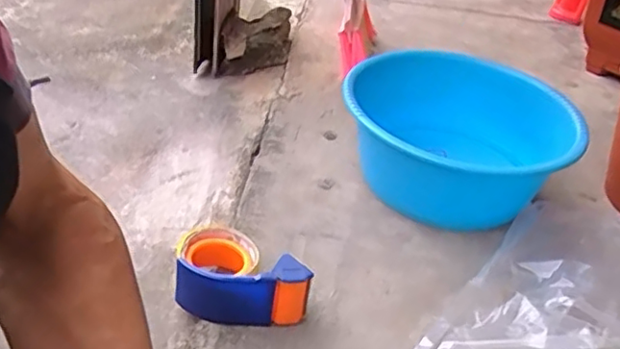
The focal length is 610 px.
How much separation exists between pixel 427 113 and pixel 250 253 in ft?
1.40

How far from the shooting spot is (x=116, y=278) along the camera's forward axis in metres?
0.38

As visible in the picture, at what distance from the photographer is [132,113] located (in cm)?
100.3

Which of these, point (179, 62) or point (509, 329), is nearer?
point (509, 329)

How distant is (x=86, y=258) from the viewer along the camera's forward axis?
0.37 metres

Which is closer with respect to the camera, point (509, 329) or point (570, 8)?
point (509, 329)

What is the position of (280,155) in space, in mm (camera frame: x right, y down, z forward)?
(-43, -28, 891)

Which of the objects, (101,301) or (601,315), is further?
(601,315)

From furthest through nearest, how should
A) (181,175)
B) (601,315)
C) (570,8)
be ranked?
(570,8), (181,175), (601,315)

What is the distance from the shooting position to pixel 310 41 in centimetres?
126.8

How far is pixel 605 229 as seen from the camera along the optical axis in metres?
0.79

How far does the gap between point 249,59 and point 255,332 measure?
2.084 feet

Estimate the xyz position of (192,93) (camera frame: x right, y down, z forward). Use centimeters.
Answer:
(-20.5, -14.1, 107.4)

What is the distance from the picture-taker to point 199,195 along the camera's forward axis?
819 mm

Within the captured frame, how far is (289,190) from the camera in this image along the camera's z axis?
32.84 inches

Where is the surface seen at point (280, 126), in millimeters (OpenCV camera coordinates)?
(-46, -75, 953)

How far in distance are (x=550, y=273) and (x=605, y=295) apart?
0.07 metres

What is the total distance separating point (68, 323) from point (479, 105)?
72.8 centimetres

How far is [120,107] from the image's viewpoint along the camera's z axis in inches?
39.70

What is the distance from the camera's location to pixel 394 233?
2.512 ft

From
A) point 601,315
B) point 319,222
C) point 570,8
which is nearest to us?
point 601,315

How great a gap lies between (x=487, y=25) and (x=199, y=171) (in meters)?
0.90

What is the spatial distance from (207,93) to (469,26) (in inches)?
27.61
